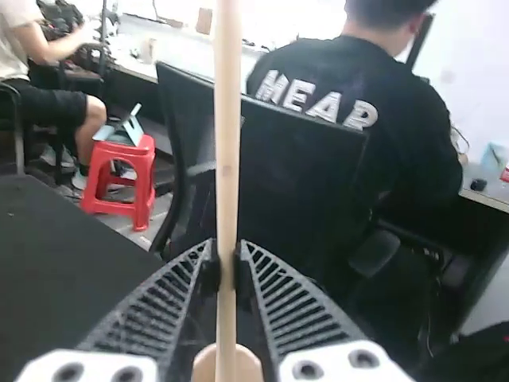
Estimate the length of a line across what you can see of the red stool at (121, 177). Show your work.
Physical size ~ 27.0 cm
Endpoints: (89, 170), (152, 185)
Size in pixels = sqrt((152 - 89)**2 + (185 - 170)**2) = 65 px
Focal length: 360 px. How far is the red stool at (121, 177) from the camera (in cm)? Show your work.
Distance = focal length * physical size / size in pixels = 360 * 27.0 / 65 = 149.5 cm
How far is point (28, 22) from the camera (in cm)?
132.4
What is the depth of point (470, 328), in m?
1.566
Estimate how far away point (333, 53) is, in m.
0.669
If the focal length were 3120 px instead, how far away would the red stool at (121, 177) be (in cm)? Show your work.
Distance = focal length * physical size / size in pixels = 3120 * 27.0 / 65 = 1296.0 cm
